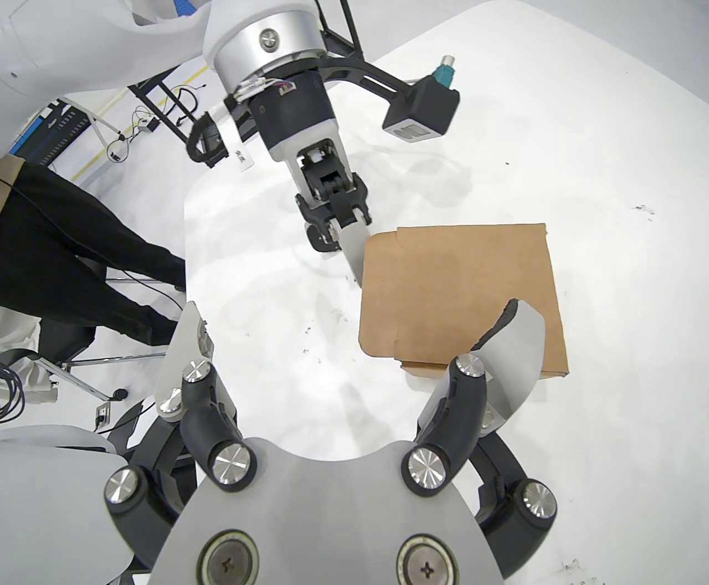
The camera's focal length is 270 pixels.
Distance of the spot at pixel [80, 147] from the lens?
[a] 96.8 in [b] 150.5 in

[a]

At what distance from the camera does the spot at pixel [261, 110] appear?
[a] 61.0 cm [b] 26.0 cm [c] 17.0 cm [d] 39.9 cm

[c]

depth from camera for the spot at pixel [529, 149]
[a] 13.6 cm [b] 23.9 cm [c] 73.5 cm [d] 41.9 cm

[b]

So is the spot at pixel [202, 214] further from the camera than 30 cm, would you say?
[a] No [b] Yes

[b]

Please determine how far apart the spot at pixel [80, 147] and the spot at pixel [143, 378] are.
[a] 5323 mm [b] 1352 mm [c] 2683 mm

[c]

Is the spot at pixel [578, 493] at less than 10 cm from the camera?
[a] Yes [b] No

[b]

